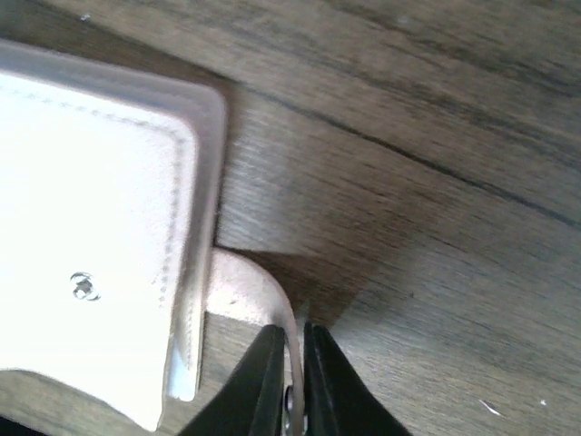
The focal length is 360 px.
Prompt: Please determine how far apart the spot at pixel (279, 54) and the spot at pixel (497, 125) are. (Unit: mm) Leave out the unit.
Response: 44

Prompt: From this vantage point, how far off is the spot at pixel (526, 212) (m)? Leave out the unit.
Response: 0.073

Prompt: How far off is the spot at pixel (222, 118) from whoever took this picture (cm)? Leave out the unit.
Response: 7.6

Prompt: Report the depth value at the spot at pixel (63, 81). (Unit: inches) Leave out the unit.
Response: 2.8

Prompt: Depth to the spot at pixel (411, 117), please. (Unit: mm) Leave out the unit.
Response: 69

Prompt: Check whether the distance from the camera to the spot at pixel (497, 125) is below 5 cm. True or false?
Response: False

